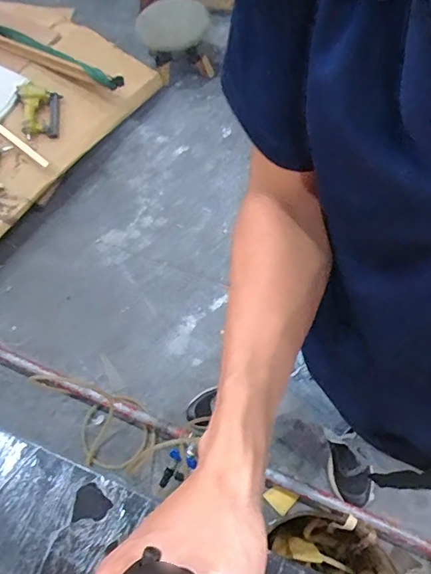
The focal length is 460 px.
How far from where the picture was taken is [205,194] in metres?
1.637

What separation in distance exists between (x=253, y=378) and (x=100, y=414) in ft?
3.754

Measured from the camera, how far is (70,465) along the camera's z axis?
59.5 centimetres

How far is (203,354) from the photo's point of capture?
4.577 ft

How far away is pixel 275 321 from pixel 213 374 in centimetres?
107.5

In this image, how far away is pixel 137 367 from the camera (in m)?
1.387

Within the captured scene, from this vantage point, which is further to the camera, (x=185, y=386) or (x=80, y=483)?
(x=185, y=386)

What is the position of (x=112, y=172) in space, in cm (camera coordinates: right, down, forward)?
(-37.1, -41.4, 165.3)

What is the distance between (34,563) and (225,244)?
1.148 metres

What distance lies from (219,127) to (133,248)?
572 millimetres

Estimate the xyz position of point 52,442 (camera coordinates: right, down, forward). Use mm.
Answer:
(-466, 447, 1312)

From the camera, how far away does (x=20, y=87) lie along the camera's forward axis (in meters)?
1.607

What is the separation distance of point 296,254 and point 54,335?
1.265m

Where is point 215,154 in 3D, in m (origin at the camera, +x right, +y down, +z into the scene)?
(0.001, -0.489, 1.688)

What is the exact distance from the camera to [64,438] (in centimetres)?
133.1

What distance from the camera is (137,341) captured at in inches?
56.06

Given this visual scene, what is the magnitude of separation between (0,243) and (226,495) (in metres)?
1.496

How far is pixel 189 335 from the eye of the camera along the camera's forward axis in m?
1.419

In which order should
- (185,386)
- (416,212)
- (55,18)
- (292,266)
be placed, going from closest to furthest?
(416,212)
(292,266)
(185,386)
(55,18)

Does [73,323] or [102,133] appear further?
[102,133]

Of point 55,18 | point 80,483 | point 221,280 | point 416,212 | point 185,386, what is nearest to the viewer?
point 416,212

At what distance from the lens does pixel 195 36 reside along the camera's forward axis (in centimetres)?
176.8

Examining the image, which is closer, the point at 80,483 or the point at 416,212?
the point at 416,212
